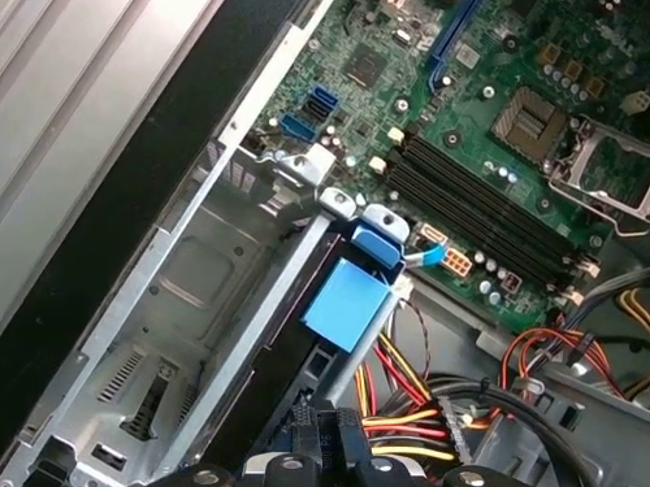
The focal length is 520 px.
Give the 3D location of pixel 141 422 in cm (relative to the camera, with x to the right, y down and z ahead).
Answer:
(-7.8, 7.6, 21.5)

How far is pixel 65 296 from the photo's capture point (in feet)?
0.470

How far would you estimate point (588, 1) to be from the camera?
343 millimetres

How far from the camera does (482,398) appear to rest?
29.4 cm

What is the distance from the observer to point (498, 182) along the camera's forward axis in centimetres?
33.4

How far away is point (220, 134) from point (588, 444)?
0.798ft

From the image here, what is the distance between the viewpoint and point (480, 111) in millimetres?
332

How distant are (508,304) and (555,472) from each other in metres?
0.106

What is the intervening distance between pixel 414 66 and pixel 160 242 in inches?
9.01

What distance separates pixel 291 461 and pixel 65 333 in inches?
3.10

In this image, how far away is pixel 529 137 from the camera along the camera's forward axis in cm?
33.6

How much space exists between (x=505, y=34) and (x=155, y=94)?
0.228m

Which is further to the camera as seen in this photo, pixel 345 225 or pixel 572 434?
pixel 572 434

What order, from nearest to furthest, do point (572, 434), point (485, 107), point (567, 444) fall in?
point (567, 444) → point (572, 434) → point (485, 107)

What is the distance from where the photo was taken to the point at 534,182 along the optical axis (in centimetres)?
34.0

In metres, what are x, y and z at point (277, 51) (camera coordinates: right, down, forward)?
(-0.015, -0.061, 0.160)

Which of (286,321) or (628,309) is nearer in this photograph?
(286,321)

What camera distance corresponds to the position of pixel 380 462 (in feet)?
0.361

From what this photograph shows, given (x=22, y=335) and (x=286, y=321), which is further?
(x=286, y=321)

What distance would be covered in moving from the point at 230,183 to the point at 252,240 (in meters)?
0.039

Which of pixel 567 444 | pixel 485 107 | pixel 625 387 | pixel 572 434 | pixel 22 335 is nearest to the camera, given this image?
pixel 22 335

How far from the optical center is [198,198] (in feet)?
0.513

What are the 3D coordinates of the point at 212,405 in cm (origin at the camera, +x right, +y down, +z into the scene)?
(-3.8, 5.4, 17.1)
